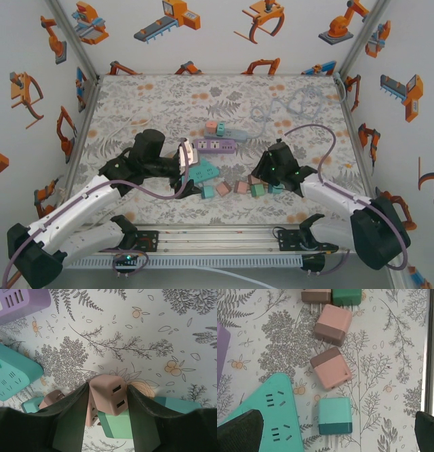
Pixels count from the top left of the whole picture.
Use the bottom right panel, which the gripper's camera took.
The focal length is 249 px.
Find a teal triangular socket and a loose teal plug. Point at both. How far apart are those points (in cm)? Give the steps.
Teal triangular socket: pixel (276, 435), depth ≈ 29.4 cm
Loose teal plug: pixel (334, 416), depth ≈ 30.3 cm
Difference in the image plane ≈ 7.2 cm
Depth difference = 30.3 − 29.4 = 0.9 cm
Total distance = √(difference in the image plane² + depth difference²) = √(7.2² + 0.9²) = 7.3 cm
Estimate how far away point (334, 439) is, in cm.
32.3
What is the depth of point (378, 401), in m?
0.332
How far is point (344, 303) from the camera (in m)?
0.357
